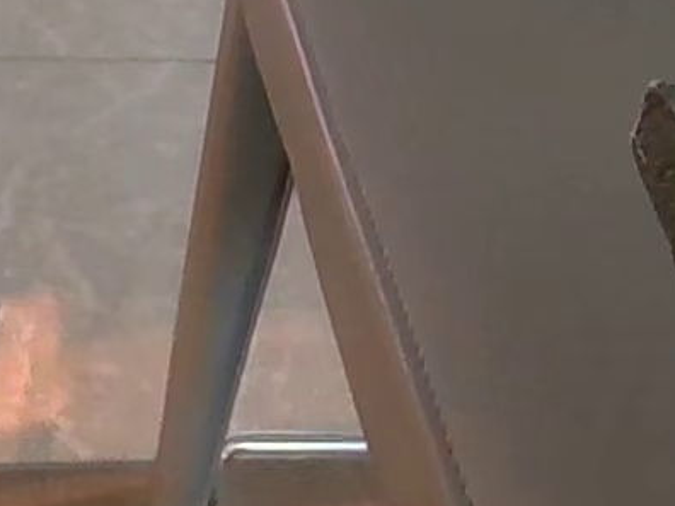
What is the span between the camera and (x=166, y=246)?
111.4cm

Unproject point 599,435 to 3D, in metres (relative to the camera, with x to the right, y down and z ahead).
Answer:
(0.059, 0.041, 0.269)

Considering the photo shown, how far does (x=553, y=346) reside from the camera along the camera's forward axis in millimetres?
287

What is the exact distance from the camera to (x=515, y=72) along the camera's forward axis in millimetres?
375

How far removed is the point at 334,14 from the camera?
0.392 meters

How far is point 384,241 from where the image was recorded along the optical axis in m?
0.307

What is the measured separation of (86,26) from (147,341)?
55.0cm

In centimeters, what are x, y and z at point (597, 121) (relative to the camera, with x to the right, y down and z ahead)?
(8.0, -4.2, 36.0)

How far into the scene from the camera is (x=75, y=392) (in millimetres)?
956

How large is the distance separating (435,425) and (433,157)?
0.327 feet

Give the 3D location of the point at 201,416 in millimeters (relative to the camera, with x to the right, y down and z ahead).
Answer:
(-81, 97, 655)

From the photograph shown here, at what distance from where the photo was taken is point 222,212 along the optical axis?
0.557 meters

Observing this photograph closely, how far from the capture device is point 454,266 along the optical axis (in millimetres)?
304

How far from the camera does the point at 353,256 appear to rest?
31.4cm
